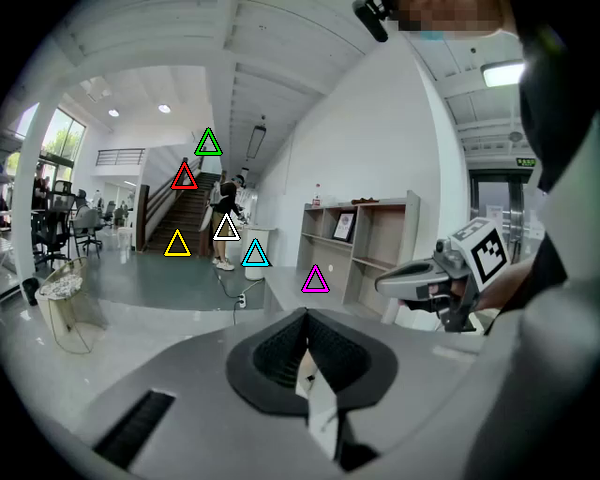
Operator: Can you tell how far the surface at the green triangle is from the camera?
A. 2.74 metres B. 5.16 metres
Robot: B
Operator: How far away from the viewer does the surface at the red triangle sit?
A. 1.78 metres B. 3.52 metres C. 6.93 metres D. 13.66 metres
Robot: B
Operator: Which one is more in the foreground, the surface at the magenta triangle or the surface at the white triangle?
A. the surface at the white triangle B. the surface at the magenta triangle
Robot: B
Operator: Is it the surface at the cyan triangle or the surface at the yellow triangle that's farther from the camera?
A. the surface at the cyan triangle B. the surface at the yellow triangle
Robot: B
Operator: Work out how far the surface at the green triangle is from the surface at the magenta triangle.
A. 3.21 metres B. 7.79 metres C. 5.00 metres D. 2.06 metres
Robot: B
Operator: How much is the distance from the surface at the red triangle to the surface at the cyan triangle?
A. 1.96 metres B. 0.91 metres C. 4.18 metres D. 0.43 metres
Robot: C
